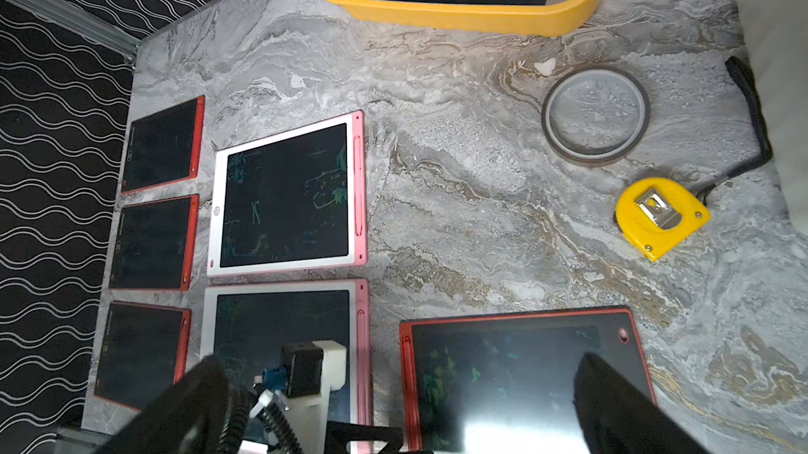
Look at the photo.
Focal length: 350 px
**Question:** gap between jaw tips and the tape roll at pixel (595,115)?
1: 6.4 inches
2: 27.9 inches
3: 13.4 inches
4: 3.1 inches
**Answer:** 3

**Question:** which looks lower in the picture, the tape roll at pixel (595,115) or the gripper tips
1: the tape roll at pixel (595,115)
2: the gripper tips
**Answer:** 2

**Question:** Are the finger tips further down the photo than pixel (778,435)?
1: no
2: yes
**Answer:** 1

